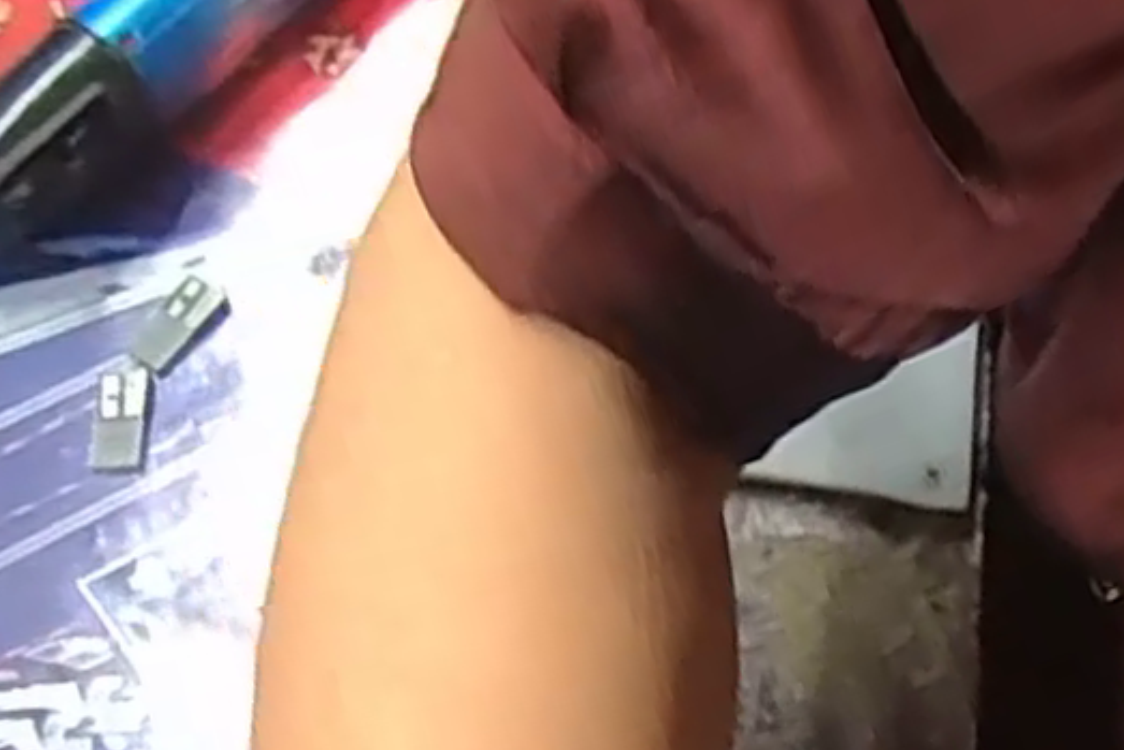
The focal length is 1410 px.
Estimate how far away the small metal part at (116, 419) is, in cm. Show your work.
Opposite edges: (129, 363), (113, 474)
Actual span: about 3.0 cm
Span in the image = sqrt((129 - 113)^2 + (474 - 363)^2) = 112 px
Depth = focal length * actual span / span in the image = 1410 * 3.0 / 112 = 37.8 cm
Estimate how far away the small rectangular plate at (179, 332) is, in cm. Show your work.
Opposite edges: (216, 285), (136, 365)
Actual span: about 3.1 cm
Span in the image = sqrt((216 - 136)^2 + (365 - 285)^2) = 113 px
Depth = focal length * actual span / span in the image = 1410 * 3.1 / 113 = 38.7 cm
